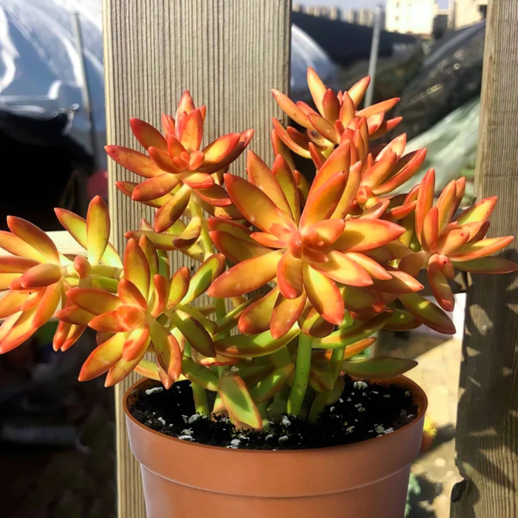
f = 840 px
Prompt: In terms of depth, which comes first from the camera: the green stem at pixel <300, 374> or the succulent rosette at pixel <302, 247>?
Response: The closer one is the succulent rosette.

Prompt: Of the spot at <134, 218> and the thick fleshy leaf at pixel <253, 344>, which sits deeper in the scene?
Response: The spot at <134, 218>.

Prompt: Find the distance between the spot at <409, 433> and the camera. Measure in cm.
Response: Roughly 33.6 centimeters from the viewpoint.

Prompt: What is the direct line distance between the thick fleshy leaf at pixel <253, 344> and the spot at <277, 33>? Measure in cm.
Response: Looks like 17.2 centimeters.

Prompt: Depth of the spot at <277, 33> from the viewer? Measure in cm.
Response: 41.6 centimeters.

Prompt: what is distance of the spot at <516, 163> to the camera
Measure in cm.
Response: About 45.3 centimeters.

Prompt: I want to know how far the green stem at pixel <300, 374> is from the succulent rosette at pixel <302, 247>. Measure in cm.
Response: About 6.9 centimeters, straight-line.

